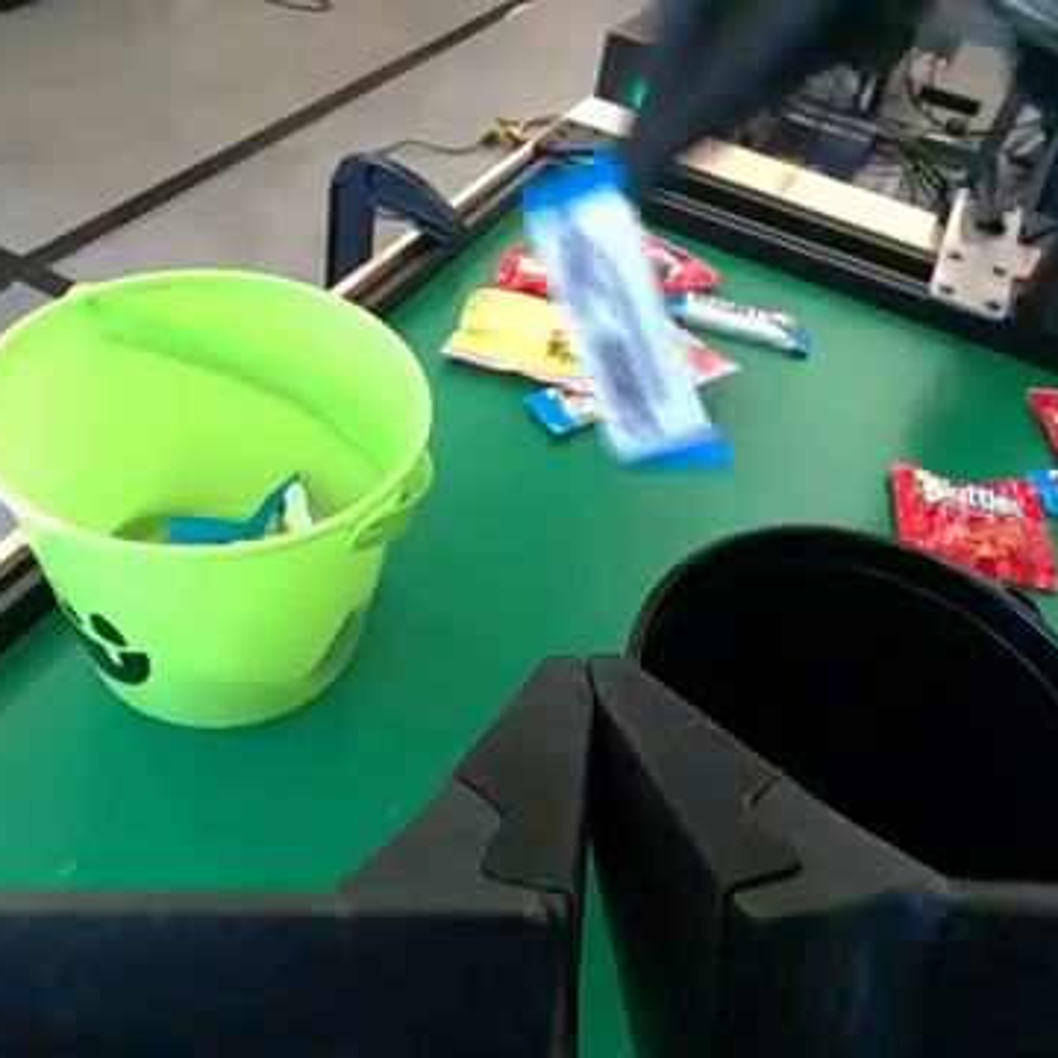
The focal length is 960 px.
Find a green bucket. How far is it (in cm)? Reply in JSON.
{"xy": [183, 386], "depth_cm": 38.0}
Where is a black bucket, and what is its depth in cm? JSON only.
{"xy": [889, 674], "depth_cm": 32.5}
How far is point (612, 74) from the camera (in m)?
2.128
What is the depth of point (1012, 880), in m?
0.288
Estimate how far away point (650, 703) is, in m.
0.091
